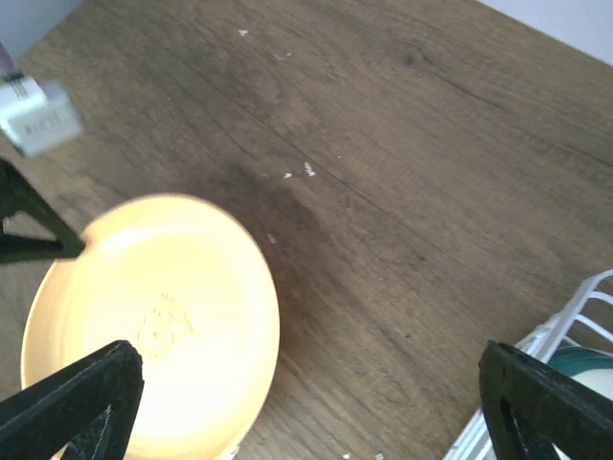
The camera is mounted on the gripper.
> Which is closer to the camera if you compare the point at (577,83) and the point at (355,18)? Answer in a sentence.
That would be the point at (577,83).
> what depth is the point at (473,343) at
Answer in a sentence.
Its depth is about 27.0 cm.
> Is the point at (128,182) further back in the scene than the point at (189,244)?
Yes.
